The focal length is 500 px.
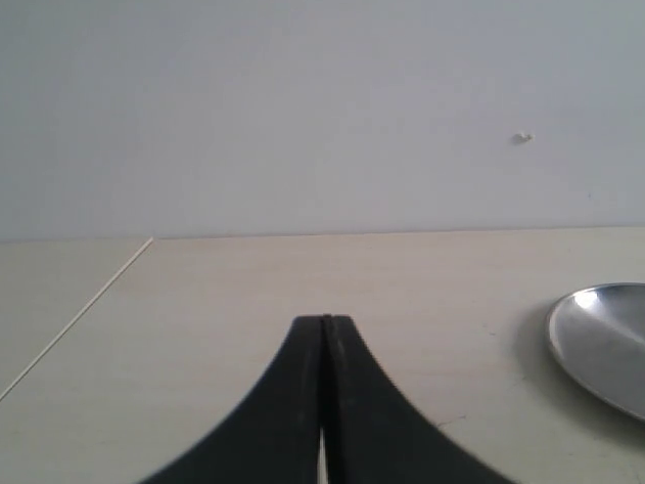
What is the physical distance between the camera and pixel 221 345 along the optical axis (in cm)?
50.3

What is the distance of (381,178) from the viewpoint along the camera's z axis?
66.7 centimetres

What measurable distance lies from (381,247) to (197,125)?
0.949ft

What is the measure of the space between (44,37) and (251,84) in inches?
10.20

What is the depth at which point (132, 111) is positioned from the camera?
2.130 ft

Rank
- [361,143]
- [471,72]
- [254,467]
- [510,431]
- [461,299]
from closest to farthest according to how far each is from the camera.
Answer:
[254,467], [510,431], [461,299], [471,72], [361,143]

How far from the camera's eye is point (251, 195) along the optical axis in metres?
0.698

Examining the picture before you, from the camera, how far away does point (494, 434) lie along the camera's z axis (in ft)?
1.243

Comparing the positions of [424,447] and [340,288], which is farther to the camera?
[340,288]

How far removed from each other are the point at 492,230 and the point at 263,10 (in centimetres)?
40.6

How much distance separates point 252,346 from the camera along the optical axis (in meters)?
0.497

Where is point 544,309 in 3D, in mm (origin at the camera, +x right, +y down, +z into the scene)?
(222, 67, 513)

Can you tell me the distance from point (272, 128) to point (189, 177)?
0.461 feet

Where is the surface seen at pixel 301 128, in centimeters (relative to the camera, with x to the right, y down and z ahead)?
(-2.8, -14.6, 64.1)

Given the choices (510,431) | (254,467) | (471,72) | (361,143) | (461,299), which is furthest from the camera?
(361,143)

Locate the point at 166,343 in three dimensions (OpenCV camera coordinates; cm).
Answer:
(-15.7, 10.1, 51.4)

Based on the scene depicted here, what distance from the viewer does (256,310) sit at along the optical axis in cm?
55.3

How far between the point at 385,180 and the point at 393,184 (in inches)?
0.44

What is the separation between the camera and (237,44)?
0.593 m

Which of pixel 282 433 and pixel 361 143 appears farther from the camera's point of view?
pixel 361 143

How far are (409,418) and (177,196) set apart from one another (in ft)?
2.218

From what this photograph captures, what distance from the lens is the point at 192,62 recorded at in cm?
61.0

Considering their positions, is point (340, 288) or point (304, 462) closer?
point (304, 462)
